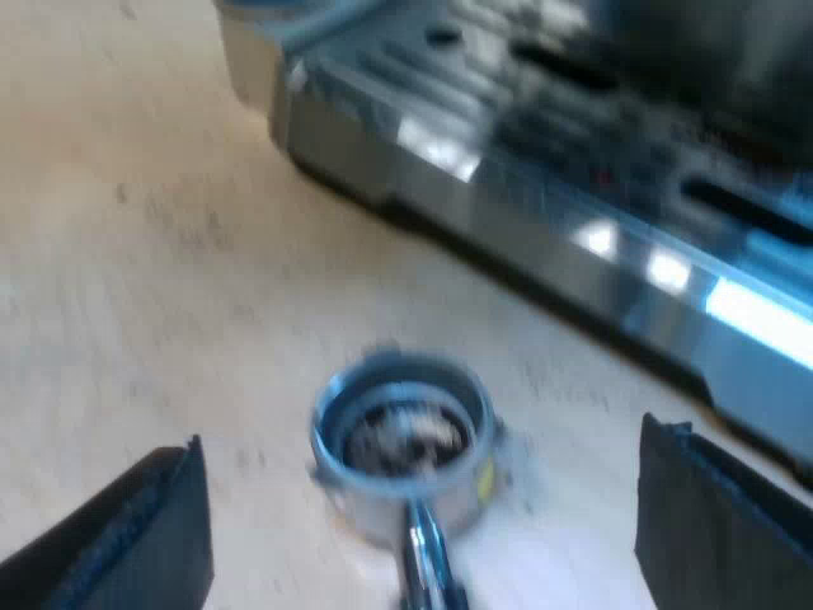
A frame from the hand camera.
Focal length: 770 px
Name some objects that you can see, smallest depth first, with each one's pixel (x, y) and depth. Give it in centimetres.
1. round metal container: [456, 492]; 24.2 cm
2. metal portafilter: [403, 444]; 25.9 cm
3. silver espresso machine: [647, 164]; 31.0 cm

